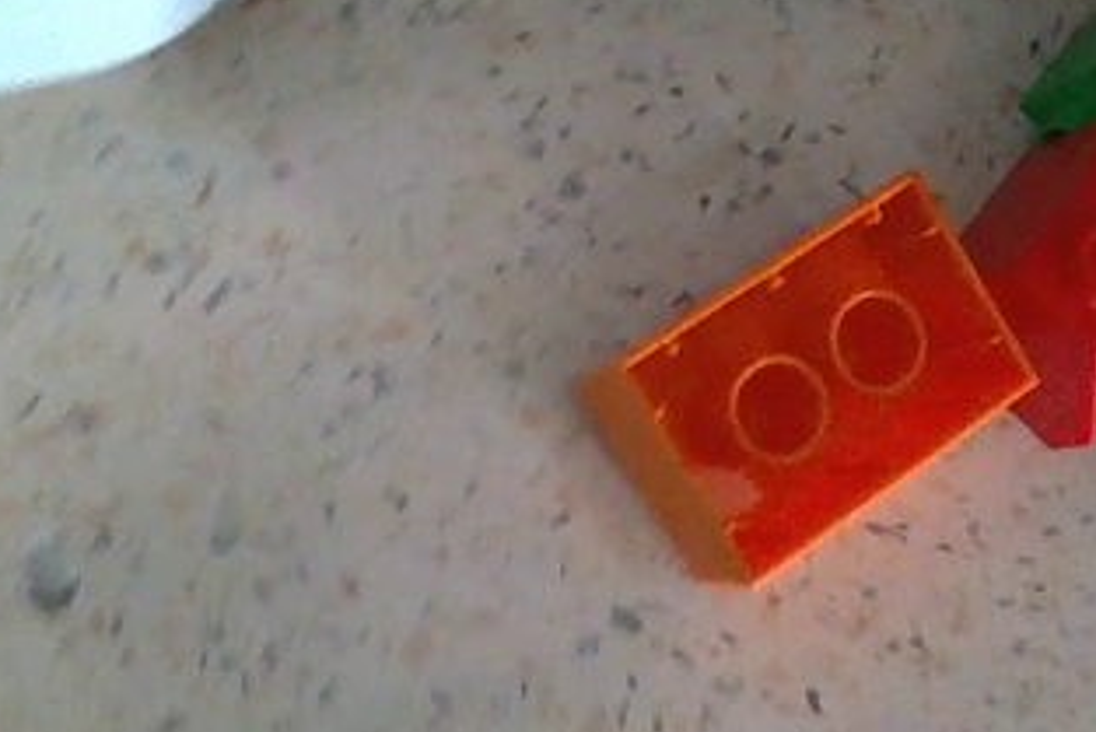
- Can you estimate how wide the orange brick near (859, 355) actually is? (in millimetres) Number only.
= 30
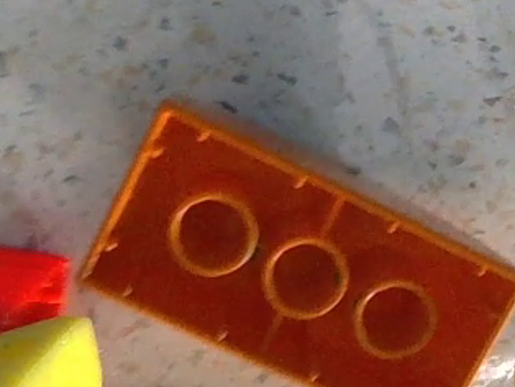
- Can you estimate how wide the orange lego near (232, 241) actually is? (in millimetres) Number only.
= 30
